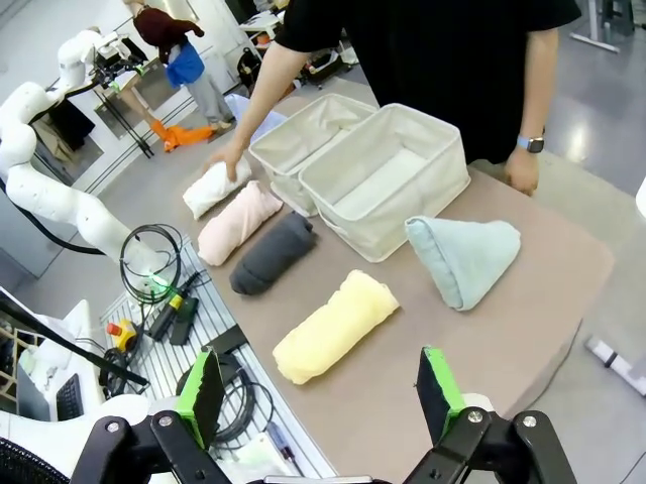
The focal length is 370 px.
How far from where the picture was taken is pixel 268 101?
33.04 inches

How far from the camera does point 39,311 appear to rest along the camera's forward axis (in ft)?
10.343

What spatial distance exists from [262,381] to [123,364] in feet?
1.636

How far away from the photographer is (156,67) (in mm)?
3461

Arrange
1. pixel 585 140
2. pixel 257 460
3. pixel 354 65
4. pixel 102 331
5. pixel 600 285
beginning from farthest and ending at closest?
pixel 354 65
pixel 585 140
pixel 102 331
pixel 257 460
pixel 600 285

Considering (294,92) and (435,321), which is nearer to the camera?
(435,321)

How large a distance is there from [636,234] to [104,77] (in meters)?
2.199

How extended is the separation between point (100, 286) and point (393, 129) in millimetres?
2991

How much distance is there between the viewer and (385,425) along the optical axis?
0.518m

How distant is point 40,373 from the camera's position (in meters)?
1.110

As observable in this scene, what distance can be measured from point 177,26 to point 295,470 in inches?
124.32

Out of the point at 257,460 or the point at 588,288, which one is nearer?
the point at 588,288

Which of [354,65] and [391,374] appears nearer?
[391,374]

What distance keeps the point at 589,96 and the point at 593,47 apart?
0.849 metres

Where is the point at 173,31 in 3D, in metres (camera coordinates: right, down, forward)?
(-1.240, -1.803, 2.461)

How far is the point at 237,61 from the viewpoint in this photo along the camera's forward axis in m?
3.807

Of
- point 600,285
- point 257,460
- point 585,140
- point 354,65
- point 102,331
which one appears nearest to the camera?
point 600,285

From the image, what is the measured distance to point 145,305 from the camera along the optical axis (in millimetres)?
1089

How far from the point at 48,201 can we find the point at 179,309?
506mm

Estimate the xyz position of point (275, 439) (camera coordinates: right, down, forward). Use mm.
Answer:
(-104, 403, 708)

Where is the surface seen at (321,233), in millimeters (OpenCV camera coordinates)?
(-5, -38, 808)

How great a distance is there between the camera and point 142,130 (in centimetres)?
376.7

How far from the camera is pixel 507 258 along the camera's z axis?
56.3 centimetres
